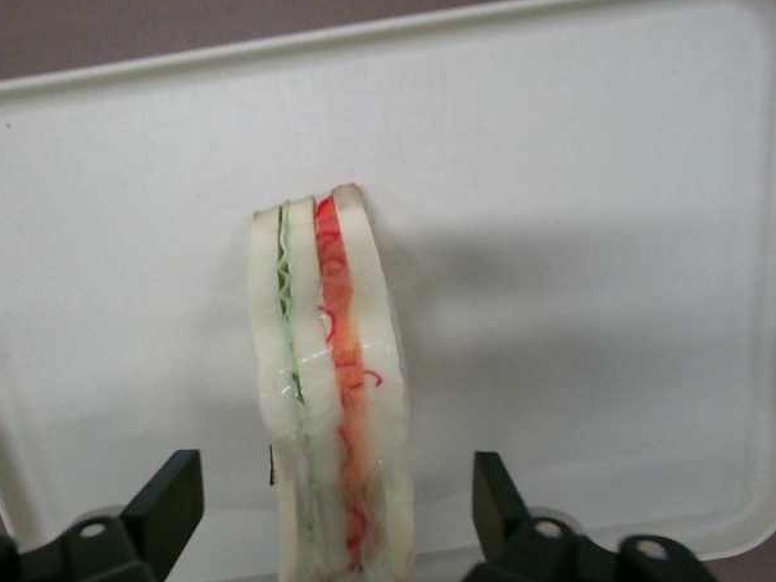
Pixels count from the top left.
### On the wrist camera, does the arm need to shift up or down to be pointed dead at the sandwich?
up

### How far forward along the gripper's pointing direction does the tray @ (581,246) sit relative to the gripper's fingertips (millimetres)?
about 67 mm

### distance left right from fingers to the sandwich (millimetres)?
left 3 mm

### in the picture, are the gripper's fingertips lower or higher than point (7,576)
higher

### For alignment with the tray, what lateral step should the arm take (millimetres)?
right 102 mm

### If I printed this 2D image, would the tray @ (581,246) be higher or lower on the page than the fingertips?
higher

